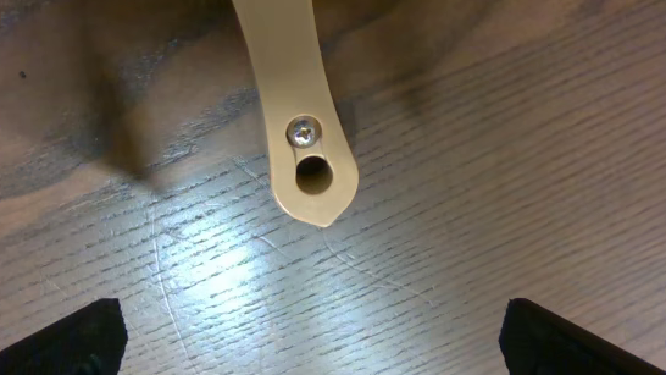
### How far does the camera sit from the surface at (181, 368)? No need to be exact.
approx. 0.15 metres

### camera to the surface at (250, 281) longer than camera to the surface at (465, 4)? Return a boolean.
true

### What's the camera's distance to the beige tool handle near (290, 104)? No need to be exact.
approx. 0.10 metres

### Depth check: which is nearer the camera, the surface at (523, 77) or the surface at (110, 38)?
the surface at (110, 38)

